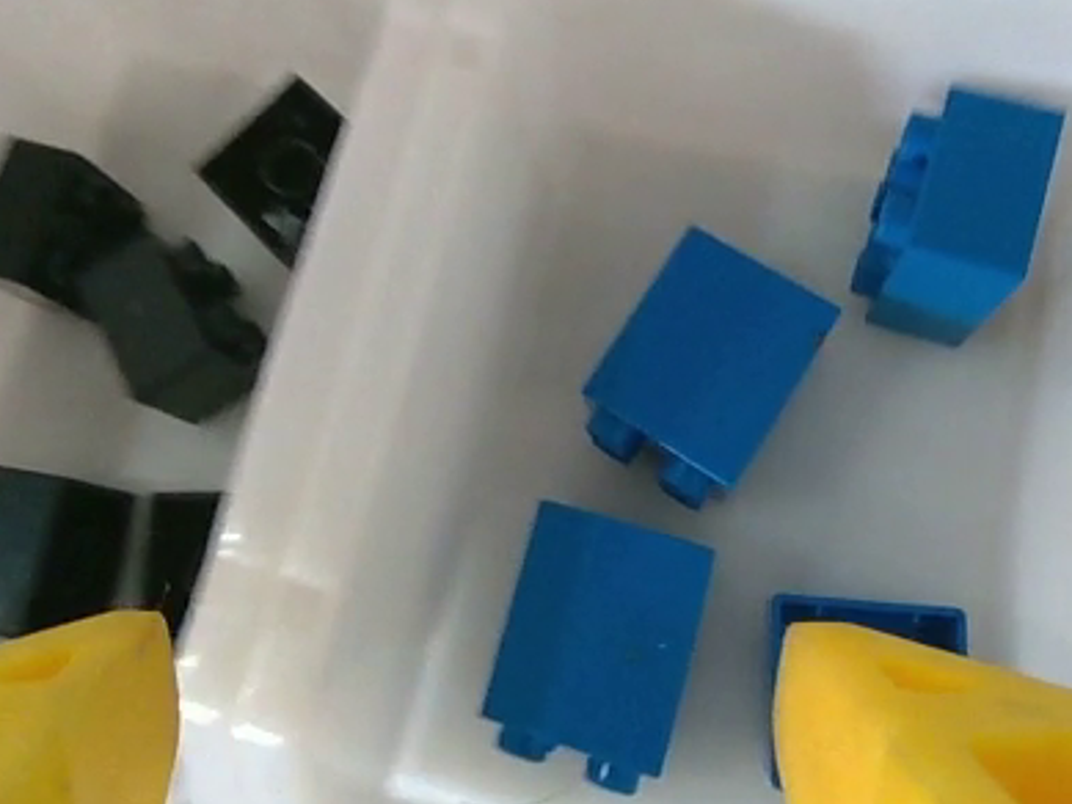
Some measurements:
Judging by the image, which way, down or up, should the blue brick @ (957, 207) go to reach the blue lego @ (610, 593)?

down

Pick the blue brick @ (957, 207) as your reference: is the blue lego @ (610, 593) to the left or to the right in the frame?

left

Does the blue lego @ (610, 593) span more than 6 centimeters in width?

no

